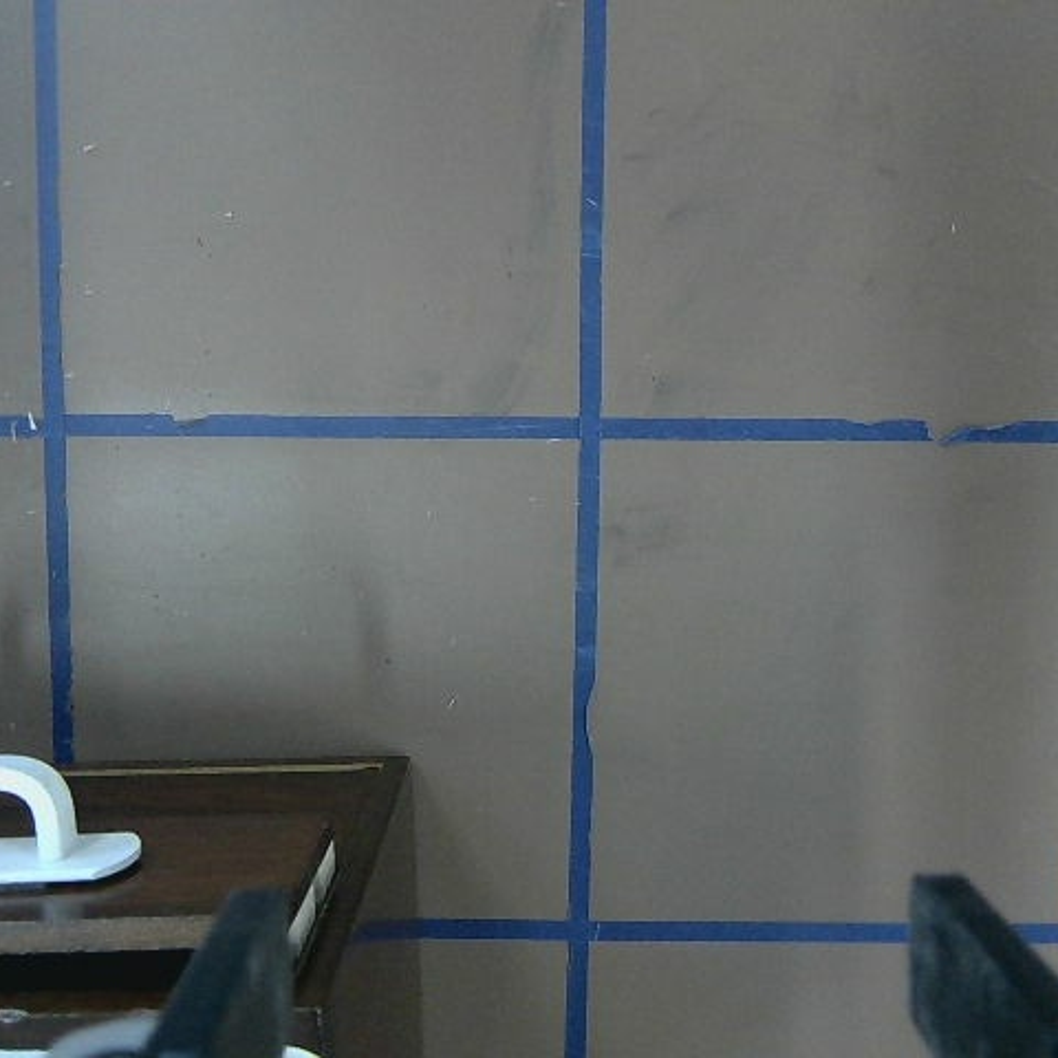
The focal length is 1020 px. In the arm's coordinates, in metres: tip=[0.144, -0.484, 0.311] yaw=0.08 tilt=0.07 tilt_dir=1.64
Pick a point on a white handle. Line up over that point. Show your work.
White handle: at (5, 772)
Spot straight below the gripper: (548, 632)
Error right in the picture ≈ -0.191 m
Error up in the picture ≈ -0.029 m
Picture right, in the arm's axes = (cos(yaw), sin(yaw)) = (cos(0.08), sin(0.08)) = (0.997, 0.080)
Picture up, in the arm's axes = (-sin(yaw), cos(yaw)) = (-0.080, 0.997)
Move = error right × picture right + error up × picture up = -0.191 × (0.997, 0.080) + (-0.029) × (-0.080, 0.997) = (-0.188, -0.044) m
Target = tip + move = (0.144, -0.484) + (-0.188, -0.044) = (-0.044, -0.528) m
Length of the move = √((-0.188)² + (-0.044)²) = 0.193 m
Lined up before moving (within 0.02 m)? 0.193 ≥ 0.02, so no
